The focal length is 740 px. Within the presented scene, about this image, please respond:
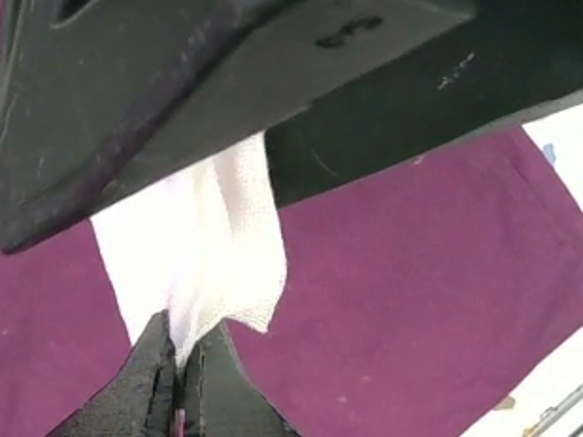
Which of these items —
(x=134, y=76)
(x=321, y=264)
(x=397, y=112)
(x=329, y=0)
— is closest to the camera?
(x=329, y=0)

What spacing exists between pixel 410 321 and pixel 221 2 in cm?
28.3

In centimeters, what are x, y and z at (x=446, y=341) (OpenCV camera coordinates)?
(6.7, 5.4, 32.9)

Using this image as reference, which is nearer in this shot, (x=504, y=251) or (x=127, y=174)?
(x=127, y=174)

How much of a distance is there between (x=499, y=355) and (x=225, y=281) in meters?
0.233

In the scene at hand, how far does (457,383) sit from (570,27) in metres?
0.243

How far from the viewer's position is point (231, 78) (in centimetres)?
6.0

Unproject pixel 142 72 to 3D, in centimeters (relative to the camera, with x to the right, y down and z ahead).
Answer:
(-1.6, -1.6, 7.8)

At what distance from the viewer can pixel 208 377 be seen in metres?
0.106

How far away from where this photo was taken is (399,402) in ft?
1.068

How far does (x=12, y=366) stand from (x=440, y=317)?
0.182m

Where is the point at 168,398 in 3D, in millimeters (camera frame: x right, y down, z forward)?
(-17, 24, 99)

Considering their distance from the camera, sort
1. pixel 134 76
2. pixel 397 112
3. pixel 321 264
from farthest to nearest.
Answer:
pixel 321 264 → pixel 397 112 → pixel 134 76

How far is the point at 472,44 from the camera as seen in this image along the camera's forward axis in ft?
0.401

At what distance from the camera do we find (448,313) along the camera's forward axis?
1.078 ft

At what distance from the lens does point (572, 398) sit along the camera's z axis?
1.143 ft

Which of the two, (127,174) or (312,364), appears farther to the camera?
(312,364)

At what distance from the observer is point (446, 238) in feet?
1.072

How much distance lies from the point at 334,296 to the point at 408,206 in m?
0.050

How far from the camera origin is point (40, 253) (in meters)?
0.290

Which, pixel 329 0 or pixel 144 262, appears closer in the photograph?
pixel 329 0

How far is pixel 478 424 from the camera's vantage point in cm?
33.7

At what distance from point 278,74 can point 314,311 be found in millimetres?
261
